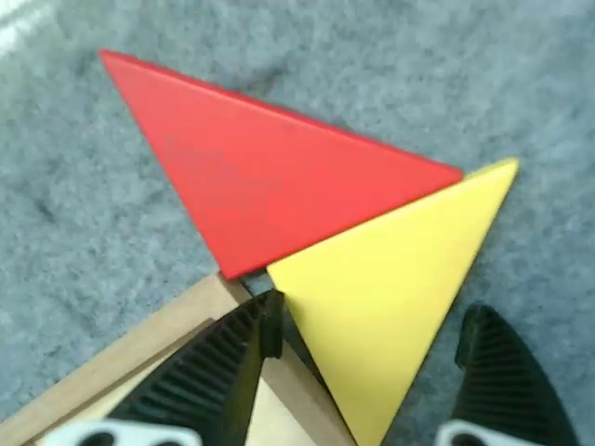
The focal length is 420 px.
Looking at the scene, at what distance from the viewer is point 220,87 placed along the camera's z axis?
0.361 feet

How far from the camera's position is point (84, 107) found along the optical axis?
119mm

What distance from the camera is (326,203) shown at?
0.351ft

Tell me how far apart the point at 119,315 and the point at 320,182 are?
82 mm

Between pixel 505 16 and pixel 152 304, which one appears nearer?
pixel 505 16

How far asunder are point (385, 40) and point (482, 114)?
29 mm

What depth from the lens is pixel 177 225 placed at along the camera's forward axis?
0.124 meters

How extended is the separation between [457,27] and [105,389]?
148 millimetres

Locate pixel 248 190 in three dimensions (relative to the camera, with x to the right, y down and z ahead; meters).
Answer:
(-0.016, -0.009, 0.109)

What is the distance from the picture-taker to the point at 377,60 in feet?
0.333

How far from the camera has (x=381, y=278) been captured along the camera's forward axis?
111 mm

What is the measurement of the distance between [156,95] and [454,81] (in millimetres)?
73

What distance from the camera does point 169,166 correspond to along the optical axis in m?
0.111

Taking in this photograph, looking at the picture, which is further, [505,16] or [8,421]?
[8,421]

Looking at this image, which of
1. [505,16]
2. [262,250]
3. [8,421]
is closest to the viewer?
[505,16]

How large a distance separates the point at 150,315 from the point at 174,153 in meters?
0.056

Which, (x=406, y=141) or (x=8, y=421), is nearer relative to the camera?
(x=406, y=141)

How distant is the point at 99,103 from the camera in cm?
11.8

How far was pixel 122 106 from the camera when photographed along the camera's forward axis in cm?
11.7

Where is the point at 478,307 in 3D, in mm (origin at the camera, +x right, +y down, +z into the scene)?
(44, 22, 109)

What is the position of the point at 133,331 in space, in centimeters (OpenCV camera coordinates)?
(-5.4, 3.3, 12.9)

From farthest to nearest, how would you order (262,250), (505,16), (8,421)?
(8,421) > (262,250) > (505,16)

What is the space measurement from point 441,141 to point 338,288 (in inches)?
1.83
